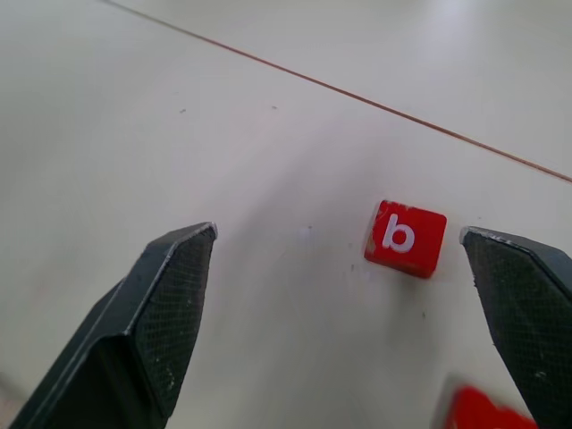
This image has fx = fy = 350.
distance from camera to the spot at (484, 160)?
17.5 centimeters
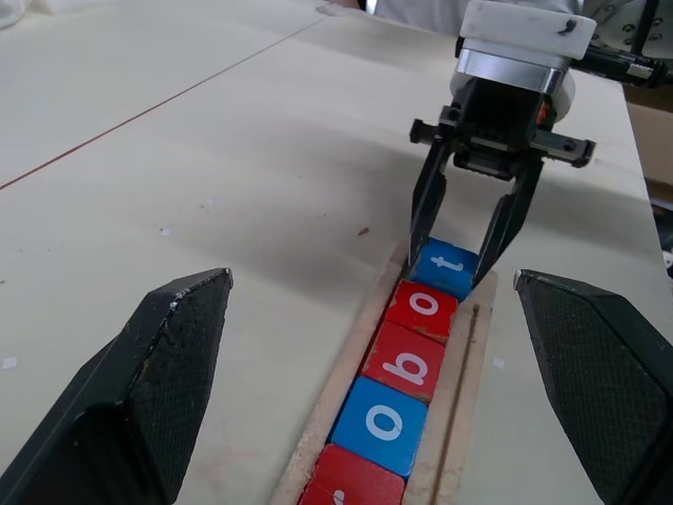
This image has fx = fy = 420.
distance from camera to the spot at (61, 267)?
19.4 centimeters
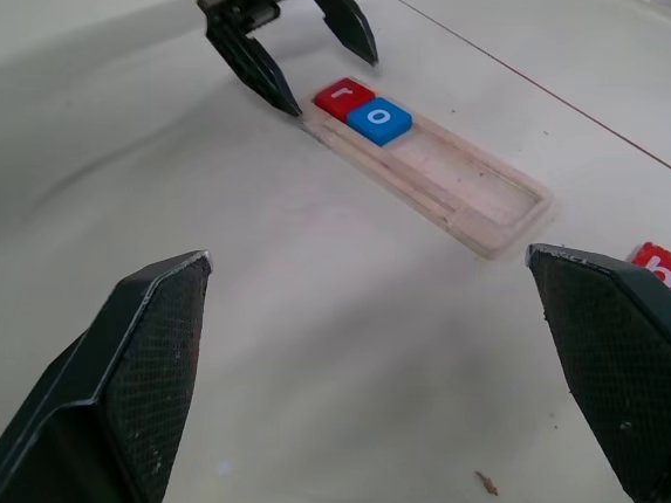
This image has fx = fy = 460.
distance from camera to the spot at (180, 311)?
8.1 centimeters
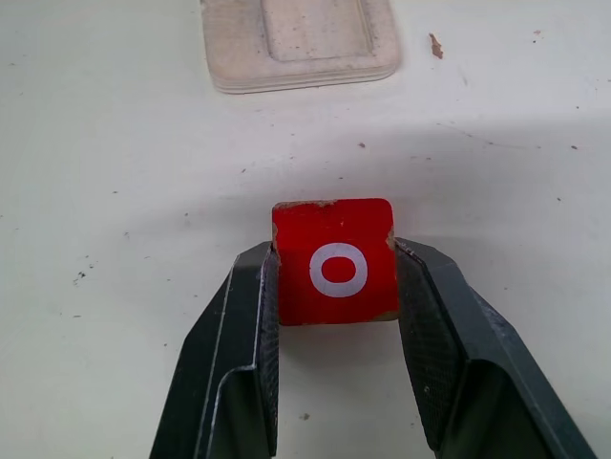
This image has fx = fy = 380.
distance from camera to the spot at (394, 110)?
11.6 centimeters
